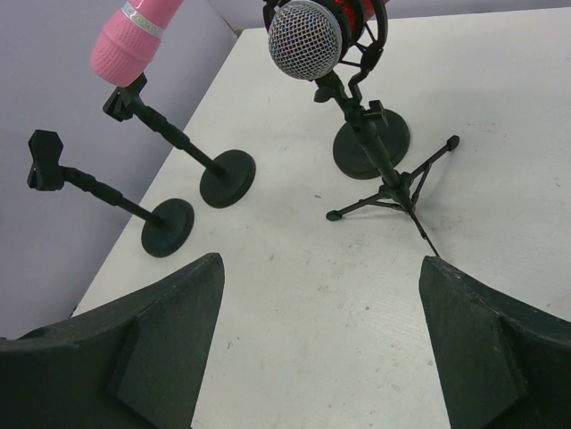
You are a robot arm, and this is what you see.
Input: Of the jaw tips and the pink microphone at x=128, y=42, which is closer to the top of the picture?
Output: The pink microphone at x=128, y=42.
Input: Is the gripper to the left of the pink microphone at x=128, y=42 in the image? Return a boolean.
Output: False
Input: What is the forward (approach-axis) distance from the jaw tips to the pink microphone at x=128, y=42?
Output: 247 mm.
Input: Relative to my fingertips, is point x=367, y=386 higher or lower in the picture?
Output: Lower.
